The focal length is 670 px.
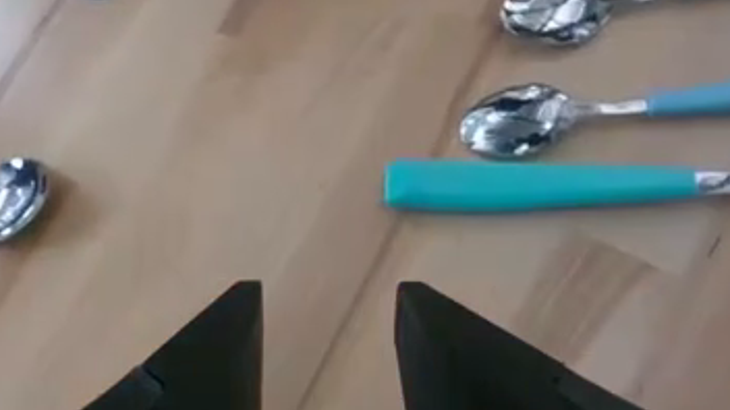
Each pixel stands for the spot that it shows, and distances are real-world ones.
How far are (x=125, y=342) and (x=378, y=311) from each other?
10.9 centimetres

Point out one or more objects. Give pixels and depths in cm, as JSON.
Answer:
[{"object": "teal-green handle", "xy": [637, 187], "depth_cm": 26.0}]

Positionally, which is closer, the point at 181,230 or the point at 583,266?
the point at 583,266

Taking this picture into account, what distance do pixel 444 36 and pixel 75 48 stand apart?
181mm

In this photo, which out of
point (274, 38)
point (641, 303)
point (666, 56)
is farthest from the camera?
point (274, 38)

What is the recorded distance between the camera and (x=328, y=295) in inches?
10.74

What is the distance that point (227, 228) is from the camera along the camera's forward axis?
28.6cm

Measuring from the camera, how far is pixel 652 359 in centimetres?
25.3

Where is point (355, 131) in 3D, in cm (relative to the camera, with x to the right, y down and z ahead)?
(-0.5, -3.2, 29.0)

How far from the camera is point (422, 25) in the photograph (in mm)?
299

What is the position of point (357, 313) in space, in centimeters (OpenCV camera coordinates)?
(-0.4, 4.3, 26.9)

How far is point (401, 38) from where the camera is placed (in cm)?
29.9

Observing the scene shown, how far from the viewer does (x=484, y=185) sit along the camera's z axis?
0.267 m

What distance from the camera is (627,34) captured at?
0.939 ft

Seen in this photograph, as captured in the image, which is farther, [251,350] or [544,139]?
[544,139]

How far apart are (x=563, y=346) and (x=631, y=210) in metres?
0.058

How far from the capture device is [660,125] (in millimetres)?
275

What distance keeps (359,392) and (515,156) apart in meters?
0.111
